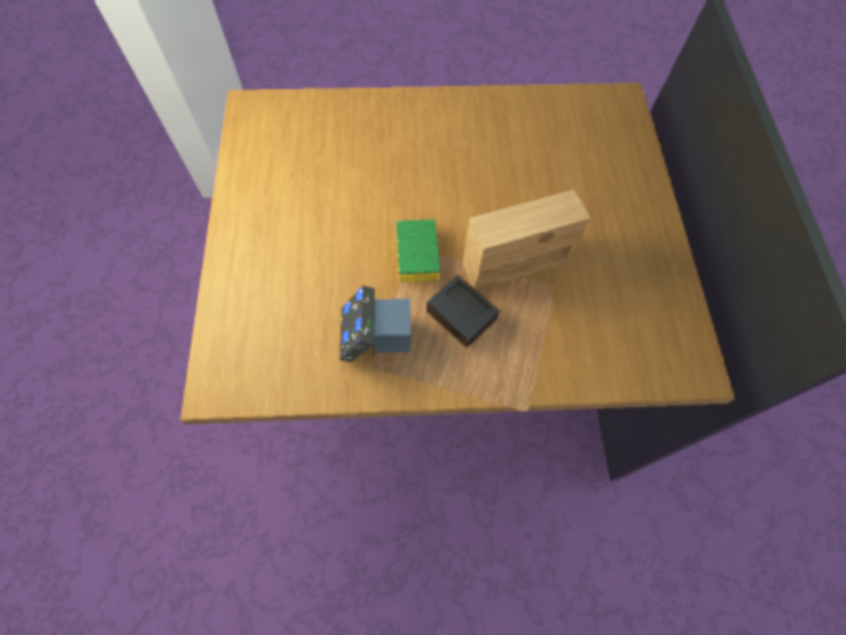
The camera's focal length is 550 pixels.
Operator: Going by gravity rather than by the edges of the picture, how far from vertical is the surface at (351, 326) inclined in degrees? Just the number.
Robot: 28
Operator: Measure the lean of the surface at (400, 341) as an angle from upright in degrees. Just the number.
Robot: 2
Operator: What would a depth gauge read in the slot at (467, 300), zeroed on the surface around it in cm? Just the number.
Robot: 0.7
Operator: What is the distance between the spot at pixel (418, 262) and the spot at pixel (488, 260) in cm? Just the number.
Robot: 13.7
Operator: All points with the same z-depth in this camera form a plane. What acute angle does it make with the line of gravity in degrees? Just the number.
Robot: 65
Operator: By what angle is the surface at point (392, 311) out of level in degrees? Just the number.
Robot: 0
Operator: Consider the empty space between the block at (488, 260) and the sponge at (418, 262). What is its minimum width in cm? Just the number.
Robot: 4.6
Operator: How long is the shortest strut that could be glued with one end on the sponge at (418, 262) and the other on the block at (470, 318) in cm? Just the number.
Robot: 2.9
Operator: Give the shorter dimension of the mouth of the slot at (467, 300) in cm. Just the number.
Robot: 3.5
